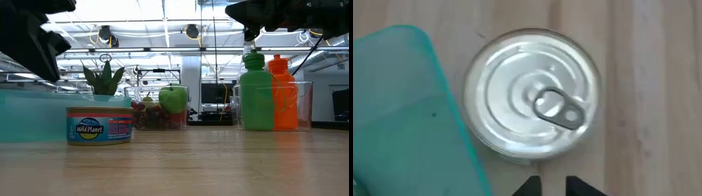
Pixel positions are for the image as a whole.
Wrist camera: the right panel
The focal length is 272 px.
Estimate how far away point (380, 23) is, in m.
0.234
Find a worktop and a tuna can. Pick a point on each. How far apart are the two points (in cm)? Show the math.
Worktop: at (692, 110), depth ~ 20.5 cm
Tuna can: at (532, 93), depth ~ 17.1 cm
Gap in the image plane ~ 12.3 cm
Depth gap = 20.5 - 17.1 = 3.4 cm
Distance = sqrt(gap in the image plane**2 + depth gap**2) = sqrt(12.3**2 + 3.4**2) = 12.8 cm
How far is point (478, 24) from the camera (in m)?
0.231
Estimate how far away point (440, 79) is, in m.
0.218
